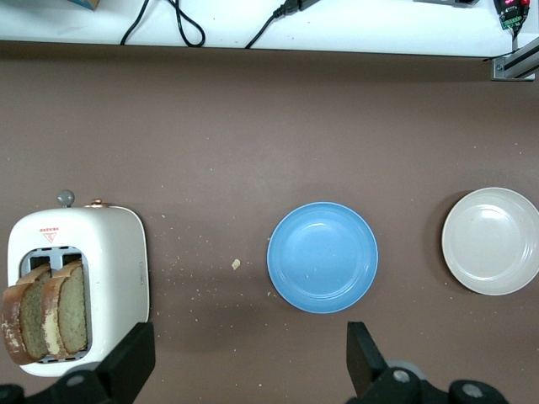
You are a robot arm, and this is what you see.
> Measure the gap from the fingertips to the white toaster. A rough figure will do.
Around 0.35 m, I'd say.
> Looking down the gripper's axis, how far ahead of the tips is the blue plate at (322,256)? A rough figure will do.
About 0.43 m.
> Could you tell me how far to the left or right the blue plate is from the fingers? A rough figure will do.
Best guess: 0.10 m right.
